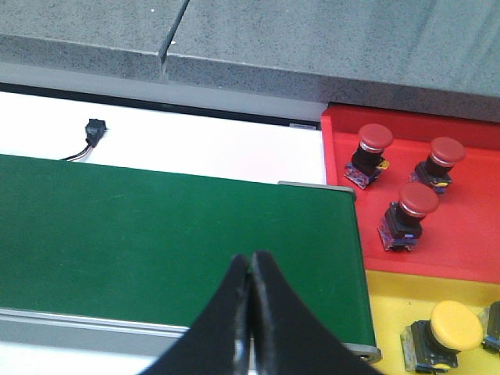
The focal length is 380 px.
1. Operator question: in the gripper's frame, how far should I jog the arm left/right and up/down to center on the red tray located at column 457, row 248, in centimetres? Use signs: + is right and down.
+22.6, +15.1
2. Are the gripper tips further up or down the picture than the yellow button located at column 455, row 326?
up
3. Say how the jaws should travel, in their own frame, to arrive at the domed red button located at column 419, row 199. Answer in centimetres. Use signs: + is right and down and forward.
+16.0, +7.8, +24.4
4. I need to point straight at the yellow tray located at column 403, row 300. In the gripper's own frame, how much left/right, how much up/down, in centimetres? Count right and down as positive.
+14.9, +17.6
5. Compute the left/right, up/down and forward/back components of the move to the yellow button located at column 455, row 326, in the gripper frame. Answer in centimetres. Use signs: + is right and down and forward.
+15.2, +13.5, +13.7
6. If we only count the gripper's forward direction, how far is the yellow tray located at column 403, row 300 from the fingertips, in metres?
0.220
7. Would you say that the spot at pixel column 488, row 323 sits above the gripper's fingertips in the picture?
no
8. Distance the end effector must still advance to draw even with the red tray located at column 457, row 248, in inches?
11.0
